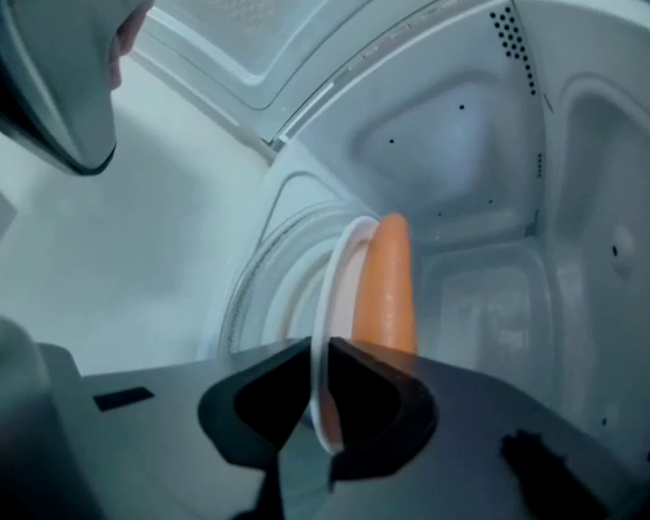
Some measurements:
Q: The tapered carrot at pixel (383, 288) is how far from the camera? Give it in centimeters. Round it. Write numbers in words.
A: Twelve centimetres
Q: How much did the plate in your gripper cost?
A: I can't tell what the plate cost from the photo.
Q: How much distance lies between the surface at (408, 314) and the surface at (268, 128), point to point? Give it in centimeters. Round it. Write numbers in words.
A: Eighteen centimetres
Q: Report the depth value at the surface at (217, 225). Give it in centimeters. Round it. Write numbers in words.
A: Twelve centimetres
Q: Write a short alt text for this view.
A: Gripper holding a plate inside a microwave-like appliance
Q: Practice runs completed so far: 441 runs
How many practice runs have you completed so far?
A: 441 runs
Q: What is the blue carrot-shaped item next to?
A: The carrot-shaped item is orange, not blue, and it's next to a pale plate.
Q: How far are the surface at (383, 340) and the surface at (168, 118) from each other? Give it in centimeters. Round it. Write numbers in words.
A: Twenty-two centimetres
